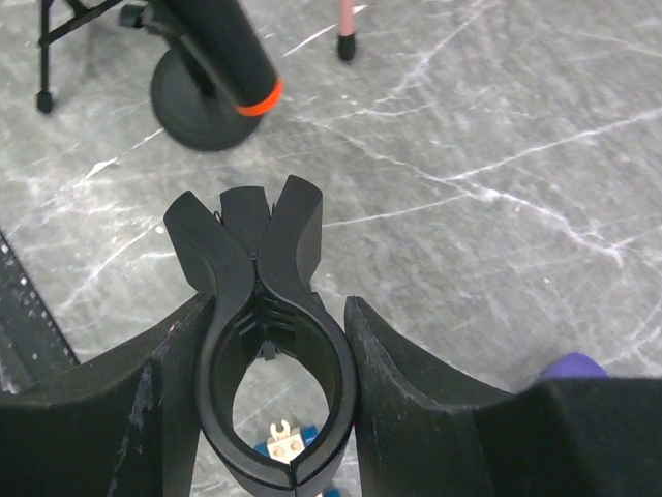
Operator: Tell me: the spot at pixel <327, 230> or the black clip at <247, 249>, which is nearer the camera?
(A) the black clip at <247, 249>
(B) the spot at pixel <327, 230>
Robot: A
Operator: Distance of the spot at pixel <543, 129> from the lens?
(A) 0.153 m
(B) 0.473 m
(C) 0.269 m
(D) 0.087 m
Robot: B
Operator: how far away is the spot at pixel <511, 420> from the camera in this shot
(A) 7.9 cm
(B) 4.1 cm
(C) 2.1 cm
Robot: B
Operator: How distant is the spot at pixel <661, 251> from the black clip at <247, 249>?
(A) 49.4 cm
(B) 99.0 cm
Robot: A
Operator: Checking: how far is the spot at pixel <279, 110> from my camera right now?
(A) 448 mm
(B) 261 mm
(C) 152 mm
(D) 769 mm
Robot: A
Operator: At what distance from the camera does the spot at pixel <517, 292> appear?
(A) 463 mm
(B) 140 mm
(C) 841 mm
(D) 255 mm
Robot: A
